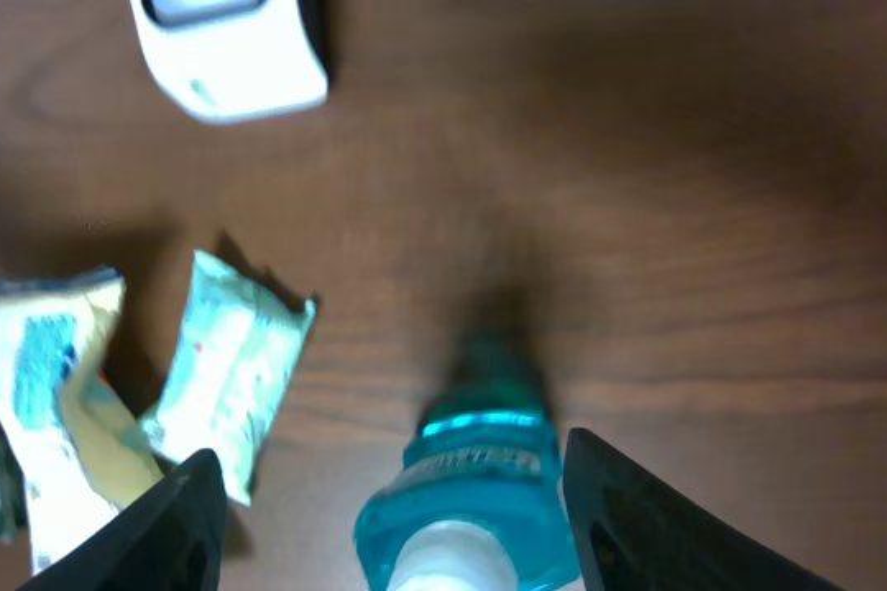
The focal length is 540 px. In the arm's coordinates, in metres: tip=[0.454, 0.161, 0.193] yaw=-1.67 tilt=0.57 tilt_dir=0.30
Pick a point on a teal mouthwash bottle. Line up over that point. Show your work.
Teal mouthwash bottle: at (460, 531)
Where the gripper would land: (468, 391)
Error right in the image ≈ 0.009 m
Error up in the image ≈ -0.023 m
Image right, in the arm's axes = (cos(yaw), sin(yaw)) = (cos(-1.67), sin(-1.67)) = (-0.099, -0.995)
Image up, in the arm's axes = (-sin(yaw), cos(yaw)) = (0.995, -0.099)
Move = error right * image right + error up * image up = 0.009 * (-0.099, -0.995) + (-0.023) * (0.995, -0.099) = (-0.024, -0.007) m
Goal = tip + move = (0.454, 0.161) + (-0.024, -0.007) = (0.430, 0.154) m
Distance to move = sqrt((-0.024)^2 + (-0.007)^2) = 0.025 m
Already lined up (within 0.02 m)? 0.025 >= 0.02, so no
